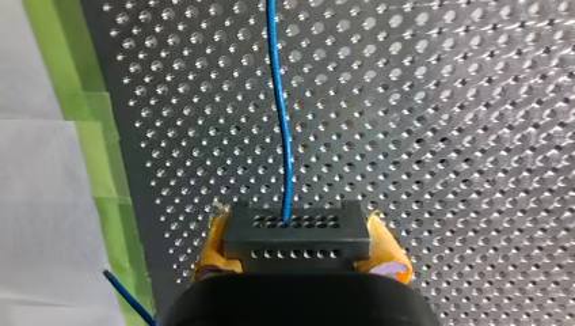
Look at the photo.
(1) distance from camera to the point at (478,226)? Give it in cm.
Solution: I'd say 37.9 centimeters.
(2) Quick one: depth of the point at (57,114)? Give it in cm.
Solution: Its depth is about 38.3 centimeters.
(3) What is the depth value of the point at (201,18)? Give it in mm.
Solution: Approximately 330 millimeters.
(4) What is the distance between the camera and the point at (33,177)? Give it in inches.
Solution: I'd estimate 16.6 inches.
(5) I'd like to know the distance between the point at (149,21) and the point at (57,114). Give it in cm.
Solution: The distance is about 13.2 centimeters.
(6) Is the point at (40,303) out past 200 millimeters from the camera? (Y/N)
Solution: Y
